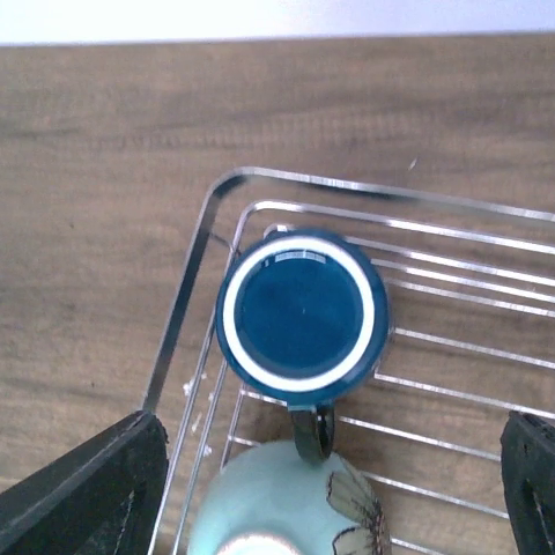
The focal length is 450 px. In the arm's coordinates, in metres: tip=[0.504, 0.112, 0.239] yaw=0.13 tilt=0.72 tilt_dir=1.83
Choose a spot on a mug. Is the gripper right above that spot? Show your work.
Mug: pixel (301, 306)
Where the gripper would land: (367, 415)
Offset right in the image ≈ -0.026 m
Offset up in the image ≈ 0.051 m
Image right, in the arm's axes = (cos(yaw), sin(yaw)) = (cos(0.13), sin(0.13)) = (0.992, 0.130)
Image up, in the arm's axes = (-sin(yaw), cos(yaw)) = (-0.130, 0.992)
Move = offset right × image right + offset up × image up = -0.026 × (0.992, 0.130) + 0.051 × (-0.130, 0.992) = (-0.032, 0.047) m
New position = tip + move = (0.504, 0.112) + (-0.032, 0.047) = (0.472, 0.159) m
Distance to move = √((-0.032)² + 0.047²) = 0.057 m
Lined up (within 0.02 m)? 0.057 ≥ 0.02, so no
